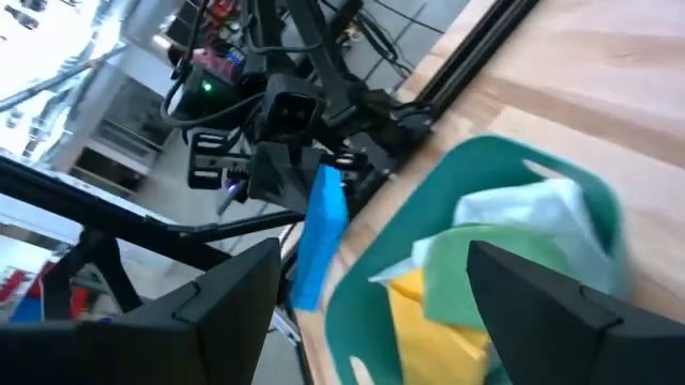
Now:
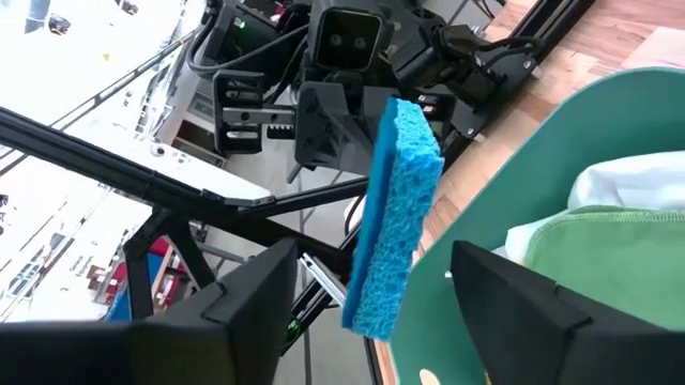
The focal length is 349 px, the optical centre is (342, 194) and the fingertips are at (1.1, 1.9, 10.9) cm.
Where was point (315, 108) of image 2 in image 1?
[267, 161]
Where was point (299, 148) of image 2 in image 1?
[252, 187]
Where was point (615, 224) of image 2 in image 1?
[479, 234]
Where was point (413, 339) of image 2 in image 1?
[344, 332]
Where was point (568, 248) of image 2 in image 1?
[451, 253]
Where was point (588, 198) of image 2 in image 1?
[462, 218]
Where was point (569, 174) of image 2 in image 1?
[452, 203]
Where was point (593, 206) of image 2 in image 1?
[466, 223]
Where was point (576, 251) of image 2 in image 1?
[455, 256]
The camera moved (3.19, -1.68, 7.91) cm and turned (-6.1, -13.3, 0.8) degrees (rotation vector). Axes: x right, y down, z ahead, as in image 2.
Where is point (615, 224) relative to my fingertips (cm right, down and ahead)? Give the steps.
Same point in image 1: (479, 234)
Lens distortion: small, but the point shifts too little to triangulate reliably
Estimated depth ≈ 21.9 cm
Right of the camera ≈ 17.4 cm
Down from the camera ≈ 1.9 cm
From the fingertips = (right, down, depth) - fingertips = (17.4, 1.9, 21.9) - (1.1, 1.9, 10.9) = (16.3, 0.0, 11.0) cm
Between the fingers? no
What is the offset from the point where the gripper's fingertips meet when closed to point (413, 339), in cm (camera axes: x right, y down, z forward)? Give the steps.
Same point in image 1: (344, 332)
Lens distortion: small
With the camera's turn undone = (344, 332) rotated by (6.1, 13.3, -0.8) degrees = (427, 293)
Disparity in y = 293 - 339 = -46 px
Pixels from centre = 293 - 194 = 99 px
Depth = (focal length × move down - pixels from centre × move ahead) / disparity = (349 × (-1.68) - 99 × 7.91) / (-46) = (-586.32 - 783.09) / (-46) = -1369.41 / (-46) = 29.8 cm
Right of the camera = (x - centre x) × depth / focal length = (413 - 342) × 29.8 / 349 = 6.1 cm
Down from the camera = (y - centre y) × depth / focal length = (339 - 194) × 29.8 / 349 = 12.4 cm
From the fingertips = (right, down, depth) - fingertips = (6.1, 12.4, 29.8) - (1.1, 1.9, 10.9) = (5.0, 10.5, 18.9) cm
Between the fingers? no
